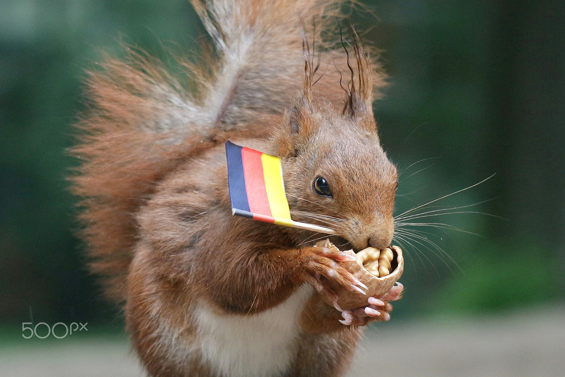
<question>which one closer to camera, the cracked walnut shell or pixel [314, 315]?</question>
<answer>The cracked walnut shell</answer>
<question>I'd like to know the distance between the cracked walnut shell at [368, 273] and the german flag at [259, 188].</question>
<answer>2.4 inches</answer>
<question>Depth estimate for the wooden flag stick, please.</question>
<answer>13.4 inches</answer>
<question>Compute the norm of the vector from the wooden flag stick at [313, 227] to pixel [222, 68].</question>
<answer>6.3 inches</answer>
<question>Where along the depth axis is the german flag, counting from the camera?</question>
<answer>13.5 inches</answer>
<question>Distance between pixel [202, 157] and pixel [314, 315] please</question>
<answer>4.5 inches</answer>
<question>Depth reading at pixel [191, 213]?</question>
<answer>16.6 inches</answer>
